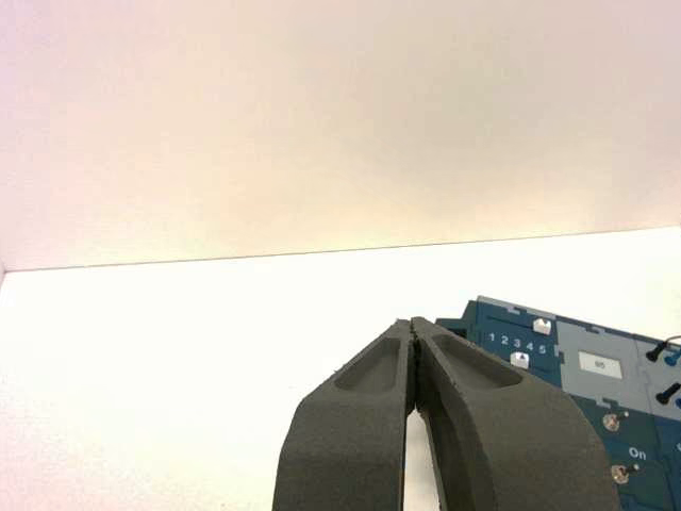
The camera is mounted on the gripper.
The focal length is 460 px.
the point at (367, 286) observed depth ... 0.67 meters
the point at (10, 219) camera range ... 0.58 meters
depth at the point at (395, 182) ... 0.64 meters
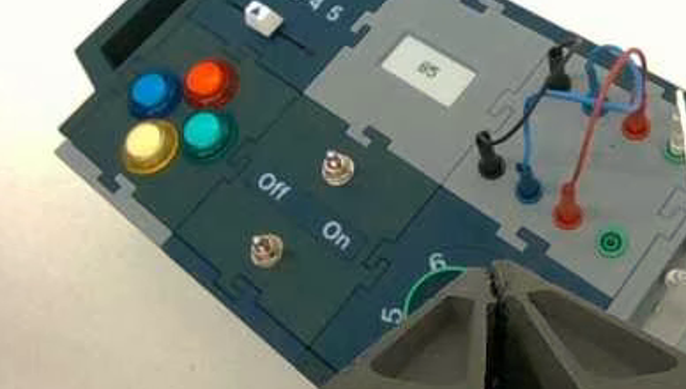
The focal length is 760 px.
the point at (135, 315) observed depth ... 0.50 meters
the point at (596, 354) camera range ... 0.09 meters
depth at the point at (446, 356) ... 0.10 meters
